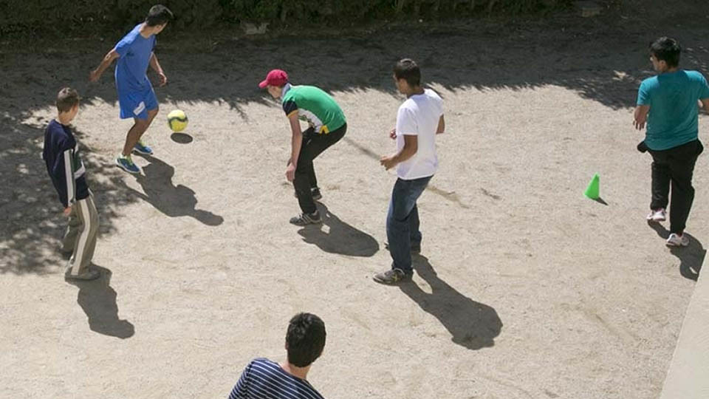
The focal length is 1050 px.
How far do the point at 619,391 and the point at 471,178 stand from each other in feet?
12.0

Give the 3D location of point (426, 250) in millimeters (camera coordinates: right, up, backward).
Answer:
(643, -459, -9344)

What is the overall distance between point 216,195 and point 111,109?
229 centimetres

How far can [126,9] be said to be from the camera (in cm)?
1317

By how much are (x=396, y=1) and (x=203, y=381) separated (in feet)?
28.8

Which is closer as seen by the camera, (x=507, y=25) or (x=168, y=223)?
(x=168, y=223)

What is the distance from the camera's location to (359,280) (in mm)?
8773

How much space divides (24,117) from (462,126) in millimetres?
4849

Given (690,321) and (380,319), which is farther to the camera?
(380,319)

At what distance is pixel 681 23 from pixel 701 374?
12.7 meters

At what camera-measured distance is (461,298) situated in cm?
862

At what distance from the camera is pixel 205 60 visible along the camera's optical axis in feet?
42.9

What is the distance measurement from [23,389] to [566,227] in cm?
526

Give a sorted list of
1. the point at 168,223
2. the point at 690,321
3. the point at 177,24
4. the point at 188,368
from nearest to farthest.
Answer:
the point at 690,321
the point at 188,368
the point at 168,223
the point at 177,24

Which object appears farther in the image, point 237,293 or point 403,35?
point 403,35

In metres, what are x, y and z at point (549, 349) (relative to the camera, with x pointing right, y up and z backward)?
(1.49, -1.15, -8.02)

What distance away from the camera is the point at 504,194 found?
10516 mm

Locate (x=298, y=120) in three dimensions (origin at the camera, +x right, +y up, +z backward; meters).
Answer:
(-0.48, 0.69, -9.04)

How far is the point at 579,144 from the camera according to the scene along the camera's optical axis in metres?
11.9

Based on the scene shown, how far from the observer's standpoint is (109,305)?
8125 mm

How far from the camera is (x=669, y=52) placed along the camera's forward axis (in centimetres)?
905

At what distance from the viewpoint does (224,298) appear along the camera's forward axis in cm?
833

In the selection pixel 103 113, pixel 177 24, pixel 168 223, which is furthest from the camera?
pixel 177 24
